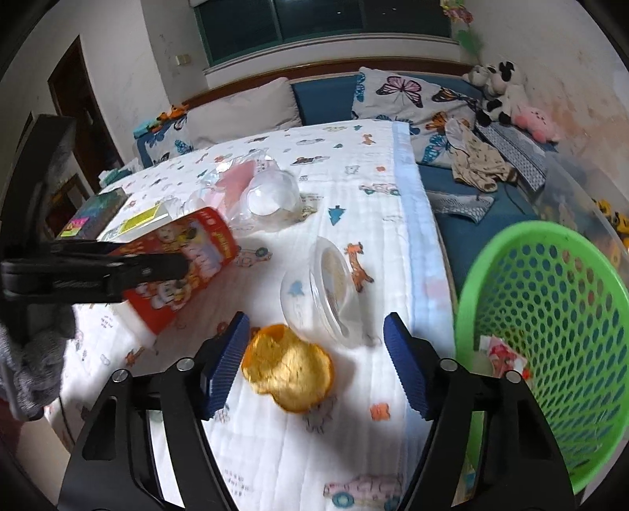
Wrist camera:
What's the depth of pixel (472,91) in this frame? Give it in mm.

~822 mm

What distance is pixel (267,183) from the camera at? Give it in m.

~0.243 m

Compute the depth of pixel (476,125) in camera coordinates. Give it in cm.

~85.1 cm

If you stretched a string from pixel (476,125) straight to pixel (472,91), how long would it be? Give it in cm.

~20.7 cm

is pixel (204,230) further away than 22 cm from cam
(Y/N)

N

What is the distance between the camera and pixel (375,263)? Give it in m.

~0.198 m

